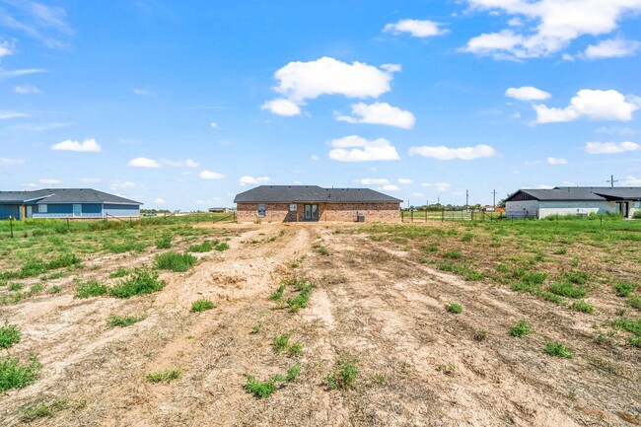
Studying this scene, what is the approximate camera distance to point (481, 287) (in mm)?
11070

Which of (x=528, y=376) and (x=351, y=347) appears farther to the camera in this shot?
(x=351, y=347)

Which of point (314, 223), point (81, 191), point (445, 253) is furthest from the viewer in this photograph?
point (81, 191)

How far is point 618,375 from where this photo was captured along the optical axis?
5504mm

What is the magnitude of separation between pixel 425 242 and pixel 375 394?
1903cm

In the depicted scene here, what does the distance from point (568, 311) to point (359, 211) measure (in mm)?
39474

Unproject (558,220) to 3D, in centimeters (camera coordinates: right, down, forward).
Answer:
(2986, 87, 4553)

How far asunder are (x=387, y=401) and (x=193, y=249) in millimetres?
16177

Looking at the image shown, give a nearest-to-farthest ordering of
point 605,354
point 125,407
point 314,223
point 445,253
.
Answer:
point 125,407 → point 605,354 → point 445,253 → point 314,223

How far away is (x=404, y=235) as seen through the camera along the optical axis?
27000 millimetres

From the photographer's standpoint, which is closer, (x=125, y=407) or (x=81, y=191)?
(x=125, y=407)

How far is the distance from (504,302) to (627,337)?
271cm

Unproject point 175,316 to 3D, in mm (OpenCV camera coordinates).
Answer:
(-3405, 2401, 8500)

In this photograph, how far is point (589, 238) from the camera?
23156 mm

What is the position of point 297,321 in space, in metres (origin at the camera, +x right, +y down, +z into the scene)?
(-0.50, 2.34, 7.82)

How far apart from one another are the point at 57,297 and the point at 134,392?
23.6 ft

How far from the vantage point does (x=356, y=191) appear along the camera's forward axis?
172ft

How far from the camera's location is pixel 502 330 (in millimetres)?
7328

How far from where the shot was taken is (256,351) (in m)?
6.37

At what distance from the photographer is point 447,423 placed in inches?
167

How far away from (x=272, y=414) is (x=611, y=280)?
1203cm

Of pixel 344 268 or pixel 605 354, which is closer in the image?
pixel 605 354

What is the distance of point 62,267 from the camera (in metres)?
14.8
